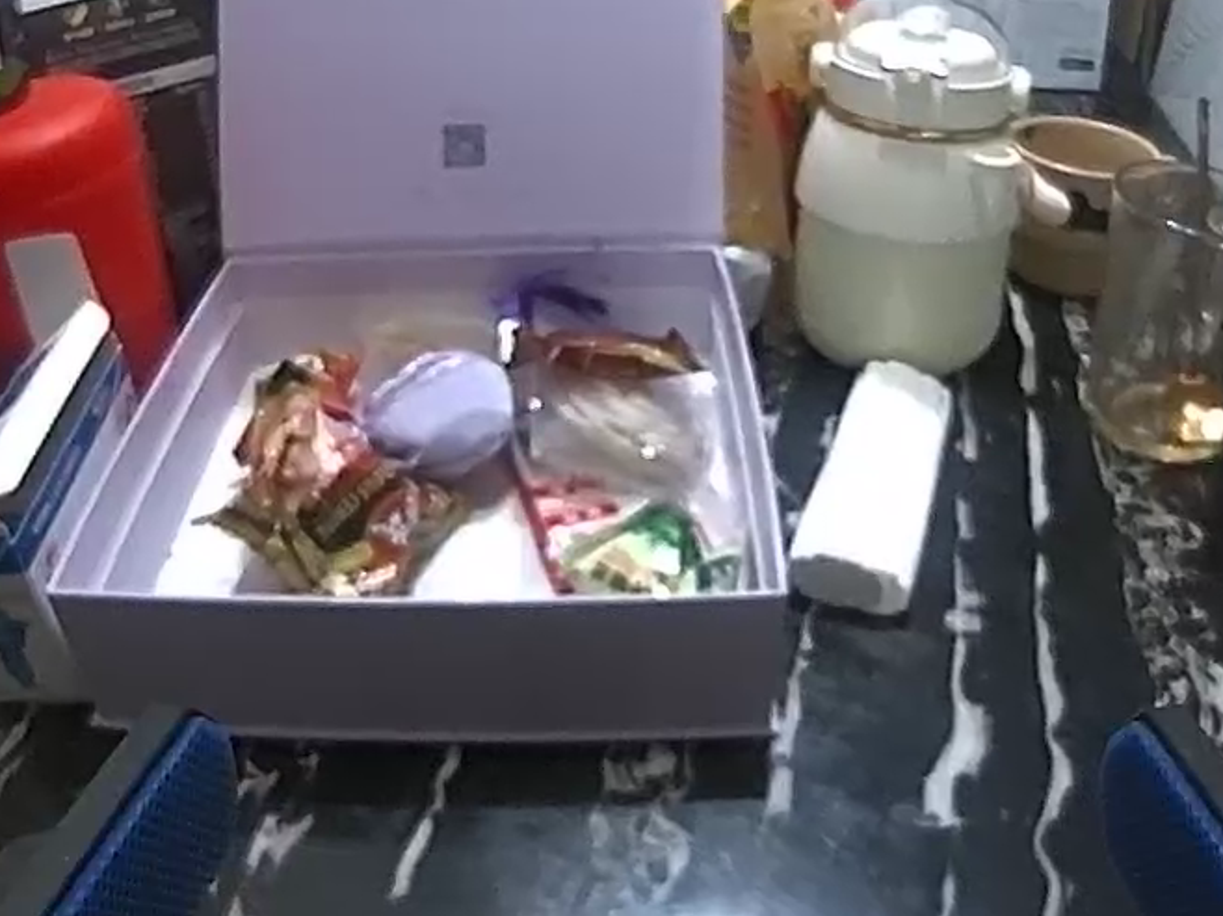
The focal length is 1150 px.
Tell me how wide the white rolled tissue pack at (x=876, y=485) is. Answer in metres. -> about 0.04 metres
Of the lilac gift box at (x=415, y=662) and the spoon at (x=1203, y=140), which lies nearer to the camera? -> the lilac gift box
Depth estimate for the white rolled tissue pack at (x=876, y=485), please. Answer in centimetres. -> about 41 centimetres
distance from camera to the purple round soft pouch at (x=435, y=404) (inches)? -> about 16 inches
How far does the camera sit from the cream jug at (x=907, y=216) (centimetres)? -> about 45 centimetres
